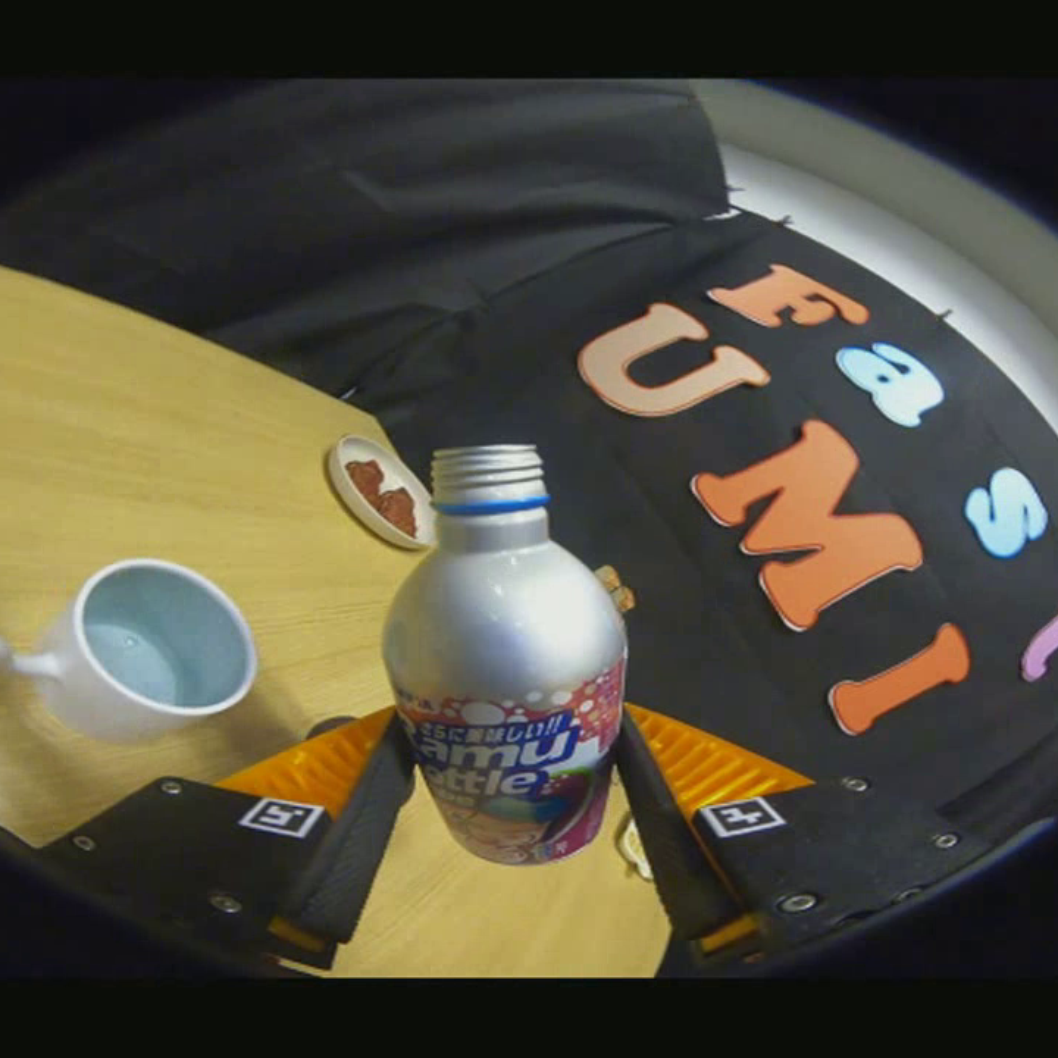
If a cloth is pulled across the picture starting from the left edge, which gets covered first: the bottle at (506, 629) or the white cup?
The white cup.
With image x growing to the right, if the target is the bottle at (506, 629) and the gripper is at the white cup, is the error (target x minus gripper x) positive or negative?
Positive.
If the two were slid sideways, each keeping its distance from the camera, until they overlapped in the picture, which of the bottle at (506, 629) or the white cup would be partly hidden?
The white cup.
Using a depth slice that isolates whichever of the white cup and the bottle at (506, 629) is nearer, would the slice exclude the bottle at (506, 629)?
No.
